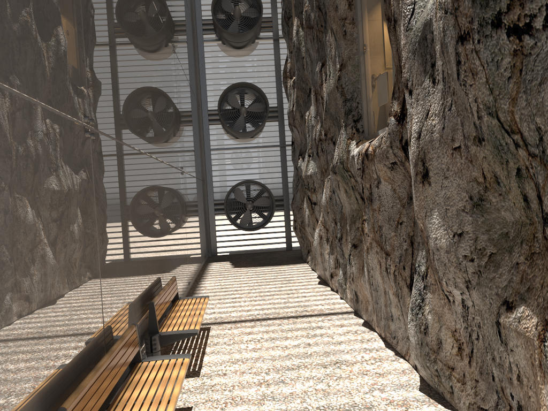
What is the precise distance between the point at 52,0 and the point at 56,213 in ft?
4.72

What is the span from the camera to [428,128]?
155 inches

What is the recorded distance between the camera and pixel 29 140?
269cm

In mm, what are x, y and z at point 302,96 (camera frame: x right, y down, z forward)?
(699, -2658, 11584)

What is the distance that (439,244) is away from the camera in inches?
149

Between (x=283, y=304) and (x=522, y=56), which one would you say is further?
(x=283, y=304)

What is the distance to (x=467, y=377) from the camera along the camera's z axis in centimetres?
386

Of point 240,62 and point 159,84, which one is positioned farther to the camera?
point 240,62

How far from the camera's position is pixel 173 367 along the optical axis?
4.15 meters

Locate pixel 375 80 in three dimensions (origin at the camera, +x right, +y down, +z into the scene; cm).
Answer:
(140, -172, 650)

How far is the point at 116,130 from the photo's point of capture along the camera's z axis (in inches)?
184

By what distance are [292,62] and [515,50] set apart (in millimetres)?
11193

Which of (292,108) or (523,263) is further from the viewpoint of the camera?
(292,108)

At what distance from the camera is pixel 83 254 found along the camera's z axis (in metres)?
3.47

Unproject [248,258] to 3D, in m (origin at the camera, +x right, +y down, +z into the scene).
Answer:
(-0.79, 1.65, 14.73)

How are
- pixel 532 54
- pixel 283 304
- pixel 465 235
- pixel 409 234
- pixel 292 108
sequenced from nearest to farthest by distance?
pixel 532 54, pixel 465 235, pixel 409 234, pixel 283 304, pixel 292 108

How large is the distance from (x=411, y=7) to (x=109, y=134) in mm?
3027

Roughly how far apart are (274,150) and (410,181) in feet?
37.6

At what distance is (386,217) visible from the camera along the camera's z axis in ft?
17.8

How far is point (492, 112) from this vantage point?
299 centimetres

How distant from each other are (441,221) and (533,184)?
98 cm

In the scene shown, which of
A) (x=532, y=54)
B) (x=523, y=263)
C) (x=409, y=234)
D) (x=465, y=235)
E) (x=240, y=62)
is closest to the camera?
(x=532, y=54)

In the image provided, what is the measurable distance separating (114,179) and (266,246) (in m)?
12.0
